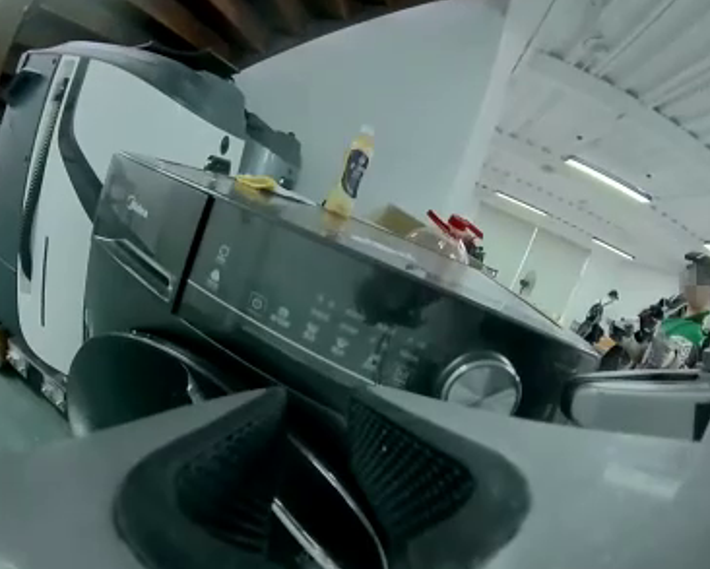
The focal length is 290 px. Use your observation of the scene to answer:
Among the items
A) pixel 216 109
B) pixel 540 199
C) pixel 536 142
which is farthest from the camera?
pixel 540 199

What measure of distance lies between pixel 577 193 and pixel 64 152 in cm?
455.4

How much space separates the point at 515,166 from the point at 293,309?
3932 mm

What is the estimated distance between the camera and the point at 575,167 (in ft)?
9.55

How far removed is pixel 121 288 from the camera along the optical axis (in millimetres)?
292

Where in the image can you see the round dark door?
(144, 369)

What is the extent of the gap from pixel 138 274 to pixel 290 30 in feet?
5.59

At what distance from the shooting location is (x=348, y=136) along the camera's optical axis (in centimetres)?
137.4

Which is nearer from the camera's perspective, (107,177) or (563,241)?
(107,177)

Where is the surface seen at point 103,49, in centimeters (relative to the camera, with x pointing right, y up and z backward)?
(-52.6, 48.9, -36.3)

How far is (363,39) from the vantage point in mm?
1249

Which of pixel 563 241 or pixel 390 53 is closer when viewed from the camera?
pixel 390 53

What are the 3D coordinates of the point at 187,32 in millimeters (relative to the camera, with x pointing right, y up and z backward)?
(-821, 1261, -995)

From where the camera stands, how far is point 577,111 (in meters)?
2.03

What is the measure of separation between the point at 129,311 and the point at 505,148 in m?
3.86

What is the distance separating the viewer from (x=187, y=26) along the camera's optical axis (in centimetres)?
97.0

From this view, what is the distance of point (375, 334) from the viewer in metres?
0.23

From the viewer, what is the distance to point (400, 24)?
1194 millimetres
